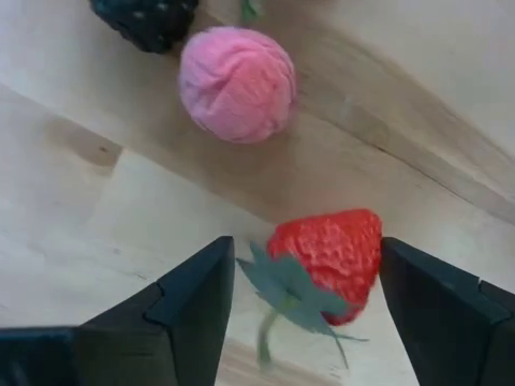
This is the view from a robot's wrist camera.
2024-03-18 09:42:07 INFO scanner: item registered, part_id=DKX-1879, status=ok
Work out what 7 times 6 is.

42

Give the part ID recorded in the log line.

DKX-1879

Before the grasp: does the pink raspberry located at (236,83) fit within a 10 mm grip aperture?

no

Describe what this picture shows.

A black gripper reaches around a red, berry-like object with green leaves on a pale wooden surface, with a round pink object and a dark bumpy one nearby.

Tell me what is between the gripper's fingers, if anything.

A red, berry-like object with green leaves is between the gripper's fingers.

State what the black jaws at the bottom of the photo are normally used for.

They are normally used for grasping and picking up objects.

